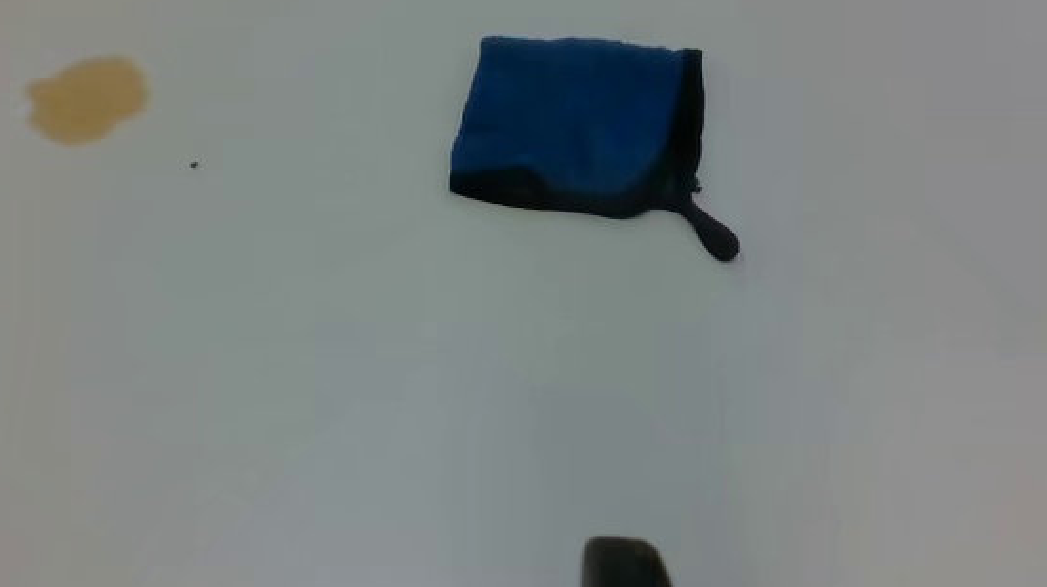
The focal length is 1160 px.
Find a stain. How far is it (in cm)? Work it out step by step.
Location: (90, 100)
Edges: (33, 125), (143, 76)
Size in the image = sqrt((143 - 33)^2 + (125 - 76)^2) = 120 px
Physical size: about 6.3 cm
Depth = focal length * physical size / size in the image = 1160 * 6.3 / 120 = 60.9 cm
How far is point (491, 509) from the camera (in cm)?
49.8
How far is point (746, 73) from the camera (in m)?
0.629
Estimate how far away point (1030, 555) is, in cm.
48.7
